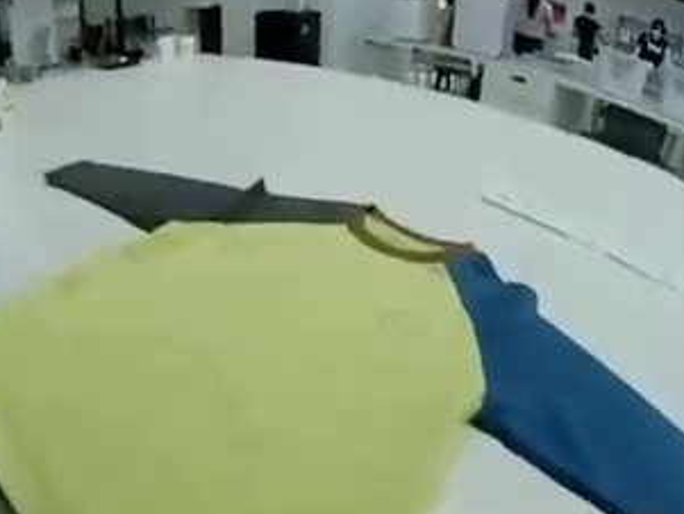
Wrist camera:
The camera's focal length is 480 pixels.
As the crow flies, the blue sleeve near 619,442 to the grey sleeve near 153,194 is 546 mm.
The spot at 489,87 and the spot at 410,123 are 1697 mm apart.
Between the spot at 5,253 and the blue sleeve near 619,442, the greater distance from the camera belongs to the spot at 5,253.
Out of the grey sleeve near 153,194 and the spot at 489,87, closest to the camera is the grey sleeve near 153,194.
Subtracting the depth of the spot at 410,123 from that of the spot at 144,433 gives -645 mm.
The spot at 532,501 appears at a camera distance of 243 mm.
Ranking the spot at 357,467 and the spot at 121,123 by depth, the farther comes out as the spot at 121,123.
